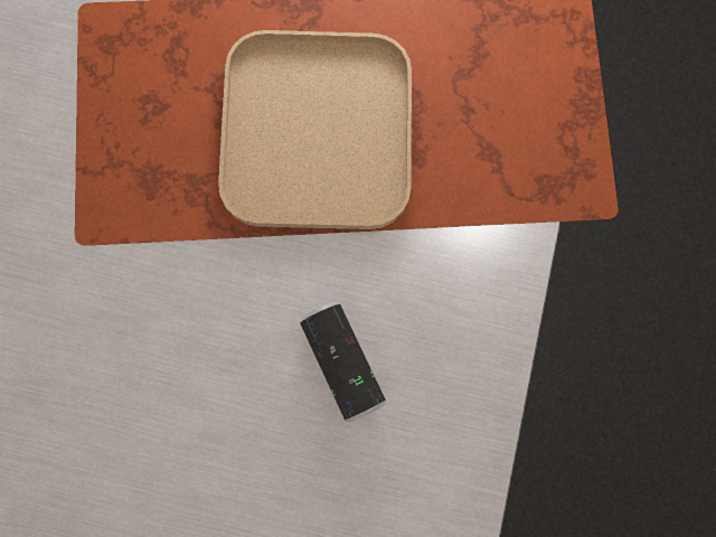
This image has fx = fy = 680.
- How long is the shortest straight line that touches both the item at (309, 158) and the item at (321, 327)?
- 97 millimetres
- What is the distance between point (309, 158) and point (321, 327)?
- 226 millimetres
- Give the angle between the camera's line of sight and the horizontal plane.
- 80 degrees
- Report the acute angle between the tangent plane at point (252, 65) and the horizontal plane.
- 0 degrees
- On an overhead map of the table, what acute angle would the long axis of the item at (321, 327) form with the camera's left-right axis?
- 65 degrees
